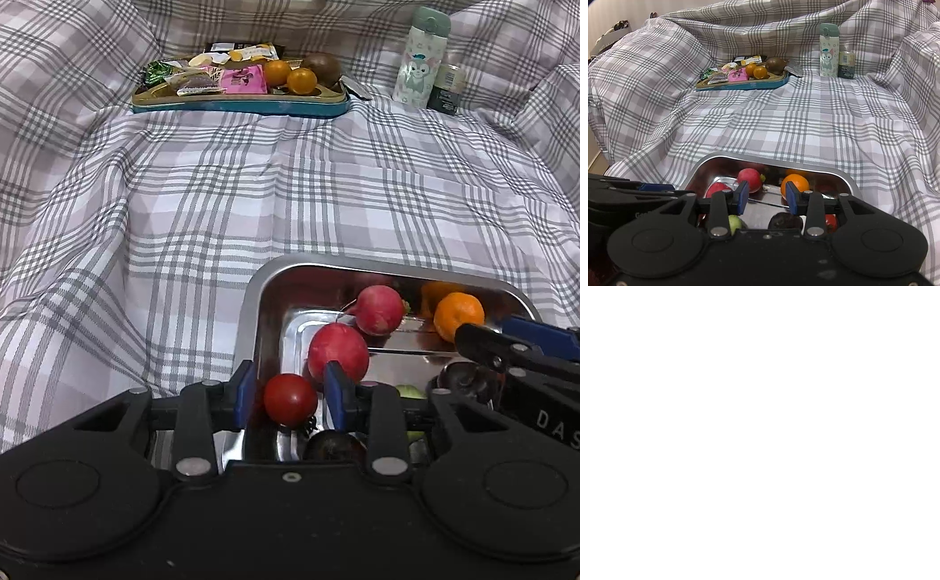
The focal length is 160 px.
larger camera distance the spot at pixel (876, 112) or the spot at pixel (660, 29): the spot at pixel (660, 29)
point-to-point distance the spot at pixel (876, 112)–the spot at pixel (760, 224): 344mm
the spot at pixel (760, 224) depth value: 207mm
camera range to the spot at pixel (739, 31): 472mm
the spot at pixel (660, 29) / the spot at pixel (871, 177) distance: 829mm
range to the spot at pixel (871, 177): 211mm
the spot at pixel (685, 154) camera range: 292mm
